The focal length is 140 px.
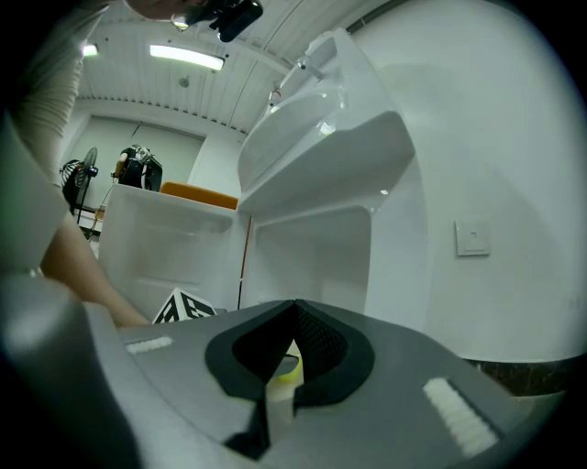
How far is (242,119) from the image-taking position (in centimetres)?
233.8

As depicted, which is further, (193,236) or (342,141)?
(193,236)

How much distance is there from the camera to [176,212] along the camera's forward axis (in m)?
0.222

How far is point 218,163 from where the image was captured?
249.5 cm

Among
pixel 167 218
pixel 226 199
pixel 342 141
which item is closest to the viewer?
pixel 342 141

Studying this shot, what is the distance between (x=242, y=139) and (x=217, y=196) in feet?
10.152

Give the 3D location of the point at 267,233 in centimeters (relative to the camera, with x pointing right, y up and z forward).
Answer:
(-5.8, -0.2, 28.3)

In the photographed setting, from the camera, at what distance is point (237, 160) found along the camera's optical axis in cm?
270.3

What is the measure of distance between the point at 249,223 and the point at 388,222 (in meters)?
0.254

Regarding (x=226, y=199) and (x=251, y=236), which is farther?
(x=226, y=199)

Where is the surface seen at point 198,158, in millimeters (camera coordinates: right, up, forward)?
(-1956, 1481, 2280)

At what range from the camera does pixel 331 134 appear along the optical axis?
0.080m

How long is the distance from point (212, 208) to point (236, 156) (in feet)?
10.330

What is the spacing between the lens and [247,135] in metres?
2.784

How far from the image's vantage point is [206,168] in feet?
7.768

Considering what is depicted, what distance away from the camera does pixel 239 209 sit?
0.858ft

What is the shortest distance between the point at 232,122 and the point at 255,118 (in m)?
0.548
